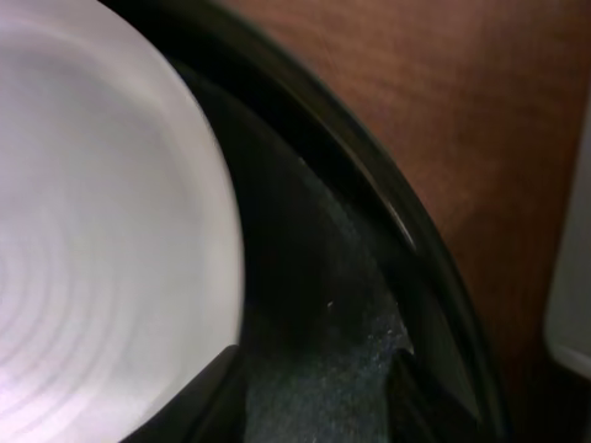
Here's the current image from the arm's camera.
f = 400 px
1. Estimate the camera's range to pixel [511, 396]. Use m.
0.122 meters.
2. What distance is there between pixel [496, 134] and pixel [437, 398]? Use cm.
10.0 centimeters.
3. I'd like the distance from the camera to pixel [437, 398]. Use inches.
2.6 inches.
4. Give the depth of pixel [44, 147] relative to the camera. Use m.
0.131 meters.
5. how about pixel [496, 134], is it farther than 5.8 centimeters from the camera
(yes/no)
Yes.
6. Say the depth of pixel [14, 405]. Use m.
0.126 meters.
